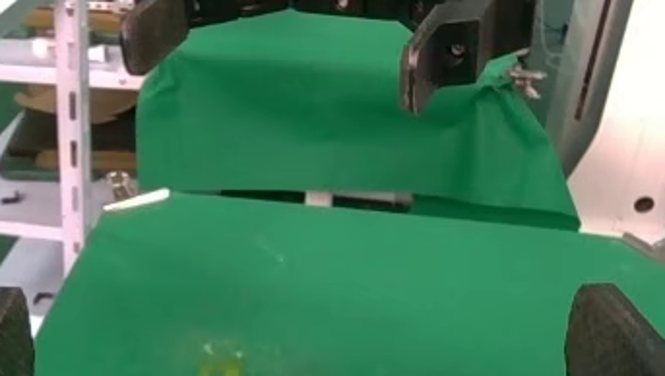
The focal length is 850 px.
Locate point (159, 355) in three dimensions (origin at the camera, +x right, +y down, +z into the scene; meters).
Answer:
(-0.141, 0.137, 0.671)

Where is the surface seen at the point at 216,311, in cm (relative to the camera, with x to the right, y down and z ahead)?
(-10.3, 10.9, 73.0)

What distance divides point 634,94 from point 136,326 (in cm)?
148.2

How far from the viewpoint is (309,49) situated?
133.4cm

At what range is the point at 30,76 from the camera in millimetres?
1448

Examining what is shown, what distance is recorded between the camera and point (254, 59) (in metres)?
1.294

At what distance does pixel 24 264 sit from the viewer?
1.907 meters

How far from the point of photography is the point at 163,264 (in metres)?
0.783

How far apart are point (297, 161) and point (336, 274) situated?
59.7 centimetres

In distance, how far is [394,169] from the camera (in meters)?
1.405

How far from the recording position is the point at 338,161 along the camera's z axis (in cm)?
139.1

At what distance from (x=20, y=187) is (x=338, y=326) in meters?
1.186

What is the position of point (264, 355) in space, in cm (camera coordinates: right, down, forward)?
(-5.7, 13.9, 68.7)

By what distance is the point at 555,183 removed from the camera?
4.573 ft

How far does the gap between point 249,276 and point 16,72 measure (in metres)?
0.864

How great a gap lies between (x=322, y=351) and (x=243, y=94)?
693 millimetres

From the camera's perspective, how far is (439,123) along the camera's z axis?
4.505 ft

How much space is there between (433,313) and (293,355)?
0.144 metres
